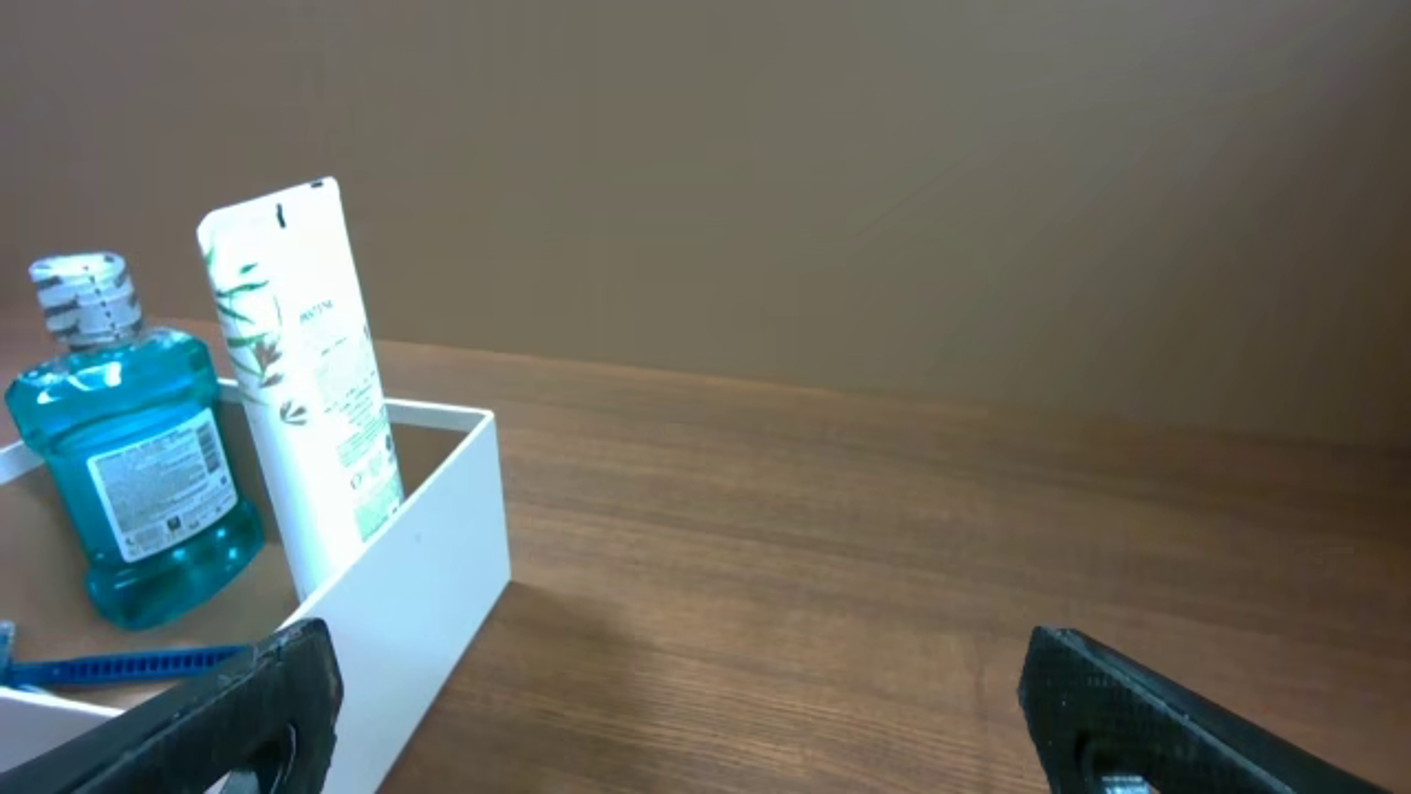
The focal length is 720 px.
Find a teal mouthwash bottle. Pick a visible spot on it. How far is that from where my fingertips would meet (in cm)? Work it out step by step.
Where the fingertips would meet: pixel (696, 658), depth ≈ 9.5 cm
Teal mouthwash bottle: pixel (111, 404), depth ≈ 30.4 cm
Forward = object depth - fingertip depth = 30.4 - 9.5 = 20.9 cm
Right of the fingertips ≈ -25.2 cm
Down from the fingertips ≈ -3.1 cm
Total distance = √(forward² + right² + down²) = √(20.9² + (-25.2)² + (-3.1)²) = 32.9 cm
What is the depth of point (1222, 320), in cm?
54.0
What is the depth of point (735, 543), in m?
0.42
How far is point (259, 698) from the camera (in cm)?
7.6
